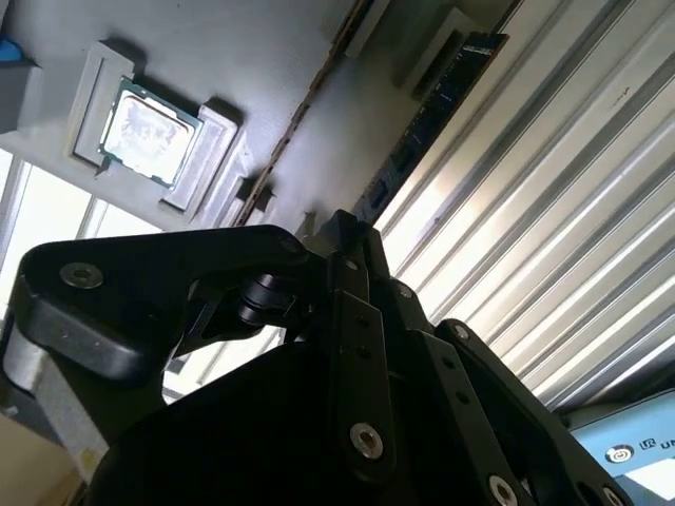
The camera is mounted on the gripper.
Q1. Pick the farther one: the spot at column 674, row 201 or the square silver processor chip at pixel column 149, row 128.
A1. the spot at column 674, row 201

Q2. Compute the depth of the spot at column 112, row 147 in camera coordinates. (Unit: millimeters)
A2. 186 mm

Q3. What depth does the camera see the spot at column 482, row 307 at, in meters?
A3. 0.252 m

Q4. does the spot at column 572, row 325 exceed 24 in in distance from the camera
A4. no

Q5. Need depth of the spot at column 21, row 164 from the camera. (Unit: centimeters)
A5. 20.9 cm

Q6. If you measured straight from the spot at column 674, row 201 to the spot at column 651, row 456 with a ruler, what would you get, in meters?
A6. 0.169 m

